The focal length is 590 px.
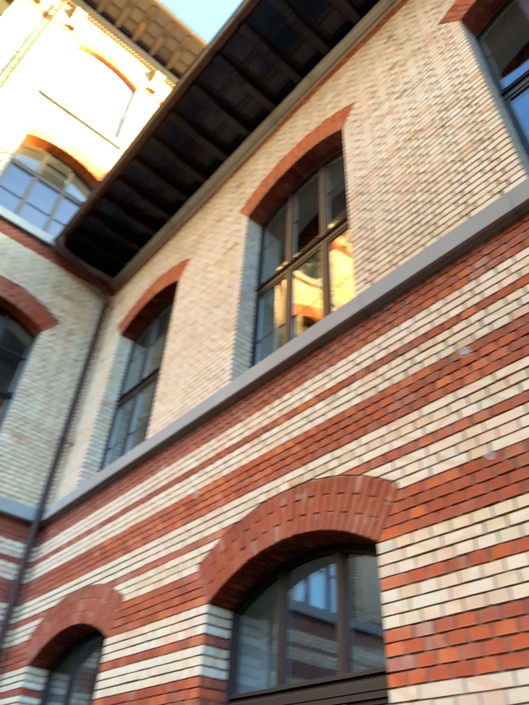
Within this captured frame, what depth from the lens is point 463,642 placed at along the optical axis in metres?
2.83

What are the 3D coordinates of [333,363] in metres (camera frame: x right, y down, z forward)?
(0.56, 0.14, 4.69)

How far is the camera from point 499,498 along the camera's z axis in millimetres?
3045

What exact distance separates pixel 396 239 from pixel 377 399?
144 centimetres

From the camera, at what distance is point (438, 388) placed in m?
3.72

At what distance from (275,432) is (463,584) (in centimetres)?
212

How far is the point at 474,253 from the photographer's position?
4.03 m

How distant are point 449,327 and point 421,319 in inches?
11.0

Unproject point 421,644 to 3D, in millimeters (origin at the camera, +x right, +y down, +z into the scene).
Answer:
(802, 1516, 2984)

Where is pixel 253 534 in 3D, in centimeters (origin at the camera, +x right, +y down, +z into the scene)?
(-7, 142, 443)

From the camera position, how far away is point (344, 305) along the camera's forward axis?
488cm

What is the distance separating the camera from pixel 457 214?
14.4 ft

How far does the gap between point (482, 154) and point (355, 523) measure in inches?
113

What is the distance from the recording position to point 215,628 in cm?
452

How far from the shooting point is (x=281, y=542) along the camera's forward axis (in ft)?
13.9

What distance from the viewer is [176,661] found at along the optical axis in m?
4.36
